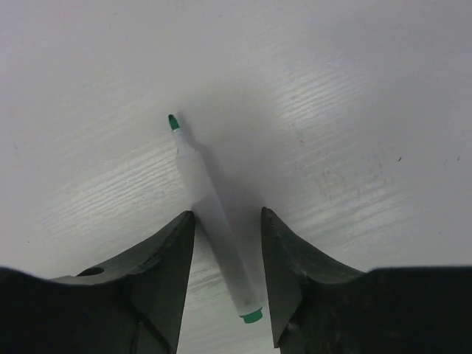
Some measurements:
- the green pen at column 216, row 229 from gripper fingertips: 1 centimeter
